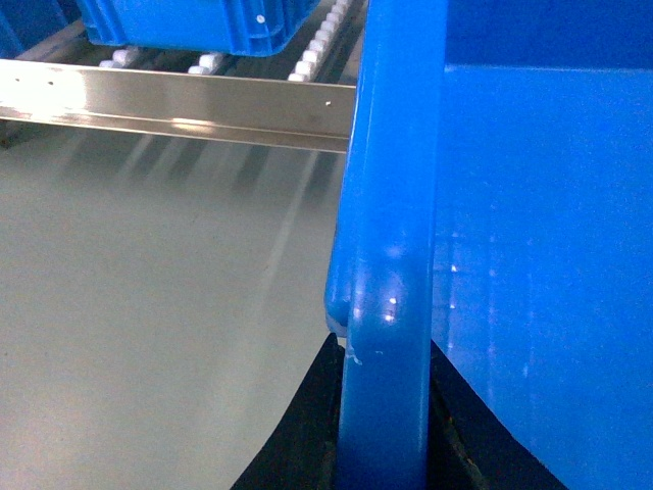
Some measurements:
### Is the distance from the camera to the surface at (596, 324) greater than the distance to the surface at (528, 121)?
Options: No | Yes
No

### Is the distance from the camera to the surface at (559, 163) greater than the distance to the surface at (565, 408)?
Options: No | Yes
Yes

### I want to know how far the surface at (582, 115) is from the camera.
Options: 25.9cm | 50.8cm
25.9cm

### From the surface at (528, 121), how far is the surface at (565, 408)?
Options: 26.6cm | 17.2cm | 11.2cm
17.2cm

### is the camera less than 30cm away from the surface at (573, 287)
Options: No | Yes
Yes

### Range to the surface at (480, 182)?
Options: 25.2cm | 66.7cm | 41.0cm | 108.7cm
25.2cm

